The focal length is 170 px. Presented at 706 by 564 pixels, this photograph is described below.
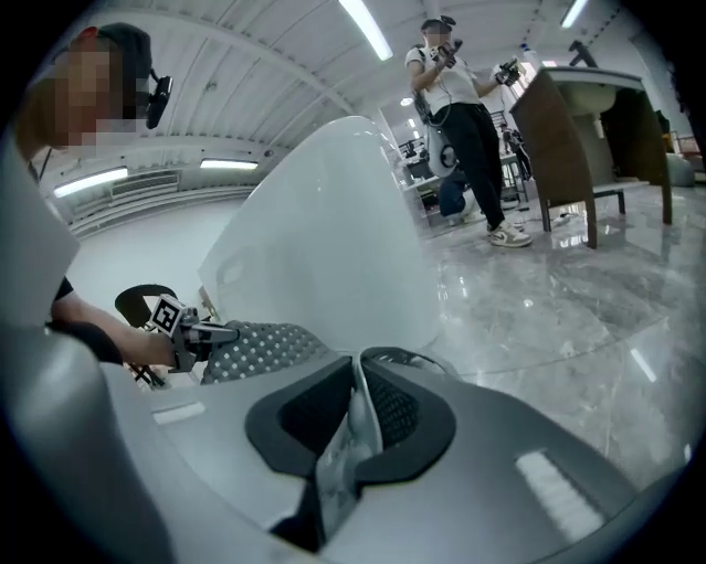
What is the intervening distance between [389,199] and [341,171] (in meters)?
0.11

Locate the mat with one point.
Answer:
[260,348]

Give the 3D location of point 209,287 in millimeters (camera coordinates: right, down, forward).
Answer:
(-954, 44, 914)

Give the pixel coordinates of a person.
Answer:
(465, 109)

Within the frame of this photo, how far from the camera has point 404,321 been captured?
0.38m

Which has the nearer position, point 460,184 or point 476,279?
point 476,279

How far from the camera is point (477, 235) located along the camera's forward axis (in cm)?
110.8

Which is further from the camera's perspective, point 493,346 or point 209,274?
point 209,274

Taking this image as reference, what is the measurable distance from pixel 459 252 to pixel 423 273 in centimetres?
79.7

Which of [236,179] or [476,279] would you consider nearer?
[476,279]

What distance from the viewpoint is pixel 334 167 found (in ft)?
0.98

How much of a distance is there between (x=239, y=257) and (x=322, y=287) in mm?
400

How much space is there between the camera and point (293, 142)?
294.1cm

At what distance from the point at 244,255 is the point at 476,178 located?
1157mm

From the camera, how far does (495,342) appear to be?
294 millimetres

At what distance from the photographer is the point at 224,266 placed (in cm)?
67.3

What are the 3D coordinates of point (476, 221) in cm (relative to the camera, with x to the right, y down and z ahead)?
(152.2, -74.0, 168.6)

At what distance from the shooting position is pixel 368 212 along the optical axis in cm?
31.9

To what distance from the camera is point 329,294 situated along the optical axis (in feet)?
1.45
